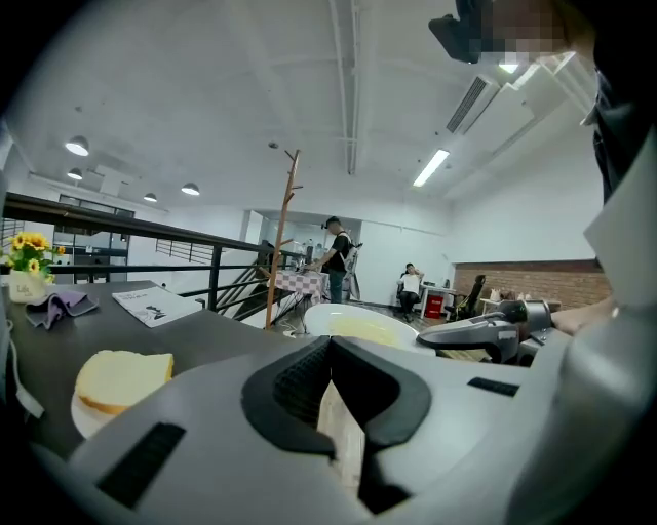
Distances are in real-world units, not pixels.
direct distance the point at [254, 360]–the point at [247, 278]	3.82 m
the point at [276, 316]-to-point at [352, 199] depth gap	1.75 m
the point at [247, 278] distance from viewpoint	3.40 m
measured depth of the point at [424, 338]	0.15 m
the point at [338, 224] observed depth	2.23 m
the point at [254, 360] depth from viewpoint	0.07 m
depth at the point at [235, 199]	3.94 m
